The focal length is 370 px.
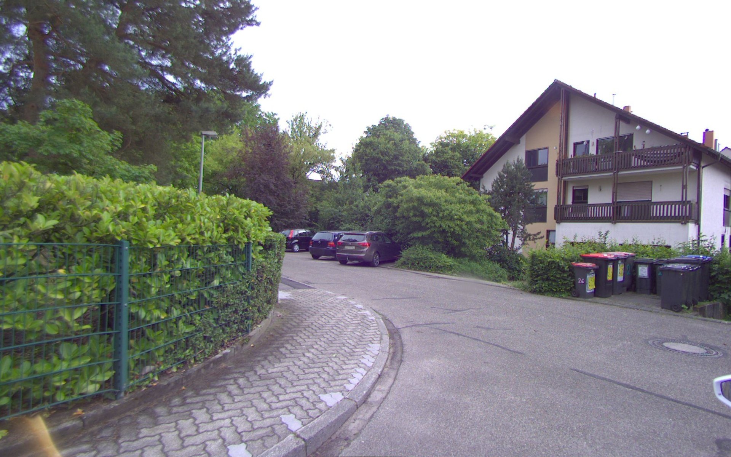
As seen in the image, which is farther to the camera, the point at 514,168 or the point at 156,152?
the point at 514,168

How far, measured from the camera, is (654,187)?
20966mm

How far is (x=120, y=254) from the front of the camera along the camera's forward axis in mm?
2868

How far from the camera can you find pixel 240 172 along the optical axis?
1086 inches

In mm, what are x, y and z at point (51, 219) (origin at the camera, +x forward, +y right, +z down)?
(2706, -2285, -79)

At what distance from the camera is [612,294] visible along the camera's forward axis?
31.3 feet

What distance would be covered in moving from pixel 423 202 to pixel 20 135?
13.2m

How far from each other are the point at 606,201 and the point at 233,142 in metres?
29.1

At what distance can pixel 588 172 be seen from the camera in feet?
74.0

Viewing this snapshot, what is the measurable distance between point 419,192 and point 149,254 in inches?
527

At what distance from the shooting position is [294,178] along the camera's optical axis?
3424 cm

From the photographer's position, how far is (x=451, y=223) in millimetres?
16164

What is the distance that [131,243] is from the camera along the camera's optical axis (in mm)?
2889

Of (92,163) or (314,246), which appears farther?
(314,246)

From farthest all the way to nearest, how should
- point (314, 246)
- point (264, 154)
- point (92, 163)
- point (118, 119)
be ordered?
point (264, 154)
point (314, 246)
point (118, 119)
point (92, 163)

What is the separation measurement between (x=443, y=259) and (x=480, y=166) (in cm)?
1606

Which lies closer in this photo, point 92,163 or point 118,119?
point 92,163

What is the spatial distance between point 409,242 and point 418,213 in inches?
135

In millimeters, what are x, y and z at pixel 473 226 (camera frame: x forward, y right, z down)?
(17710, 4941, -222)

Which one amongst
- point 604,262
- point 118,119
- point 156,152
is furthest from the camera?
point 156,152

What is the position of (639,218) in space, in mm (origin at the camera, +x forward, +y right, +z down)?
(20381, 14738, -671)

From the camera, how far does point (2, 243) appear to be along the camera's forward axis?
7.50 feet

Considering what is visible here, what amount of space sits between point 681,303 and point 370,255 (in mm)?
10311
